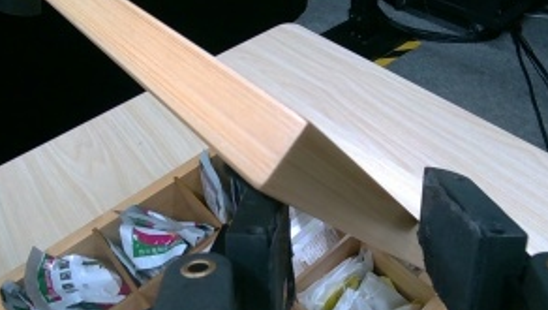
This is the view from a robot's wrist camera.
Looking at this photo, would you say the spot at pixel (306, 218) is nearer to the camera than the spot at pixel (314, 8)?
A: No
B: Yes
B
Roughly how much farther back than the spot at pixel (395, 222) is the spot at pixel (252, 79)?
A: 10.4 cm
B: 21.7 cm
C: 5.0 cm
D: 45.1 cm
D
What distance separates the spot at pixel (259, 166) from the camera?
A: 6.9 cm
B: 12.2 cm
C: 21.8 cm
A
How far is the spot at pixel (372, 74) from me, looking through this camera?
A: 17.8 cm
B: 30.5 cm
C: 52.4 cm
C
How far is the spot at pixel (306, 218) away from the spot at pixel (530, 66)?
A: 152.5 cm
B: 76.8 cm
A
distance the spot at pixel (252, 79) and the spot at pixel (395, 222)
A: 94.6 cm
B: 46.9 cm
B
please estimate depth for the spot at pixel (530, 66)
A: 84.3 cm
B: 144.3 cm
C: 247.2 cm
B
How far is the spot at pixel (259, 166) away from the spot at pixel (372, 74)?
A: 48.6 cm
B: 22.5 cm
A
